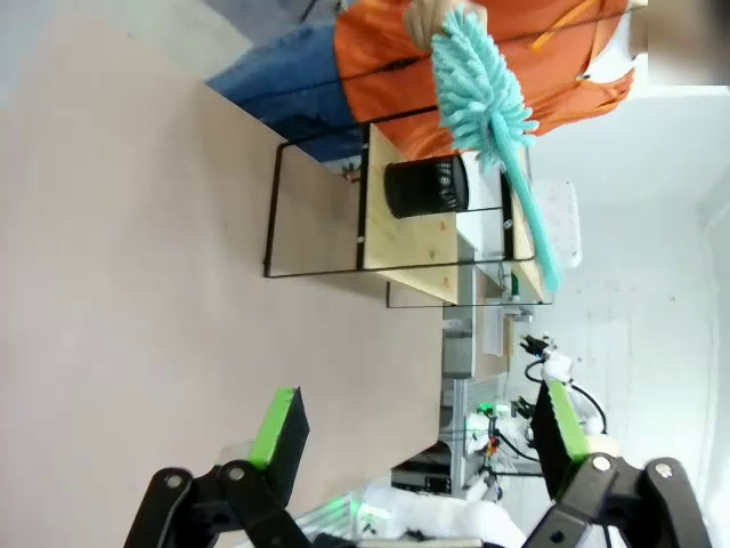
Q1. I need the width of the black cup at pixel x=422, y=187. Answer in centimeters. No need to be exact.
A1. 7 centimeters.

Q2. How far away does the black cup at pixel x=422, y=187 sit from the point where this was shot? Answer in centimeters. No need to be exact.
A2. 54 centimeters.

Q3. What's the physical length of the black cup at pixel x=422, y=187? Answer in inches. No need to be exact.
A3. 4 inches.

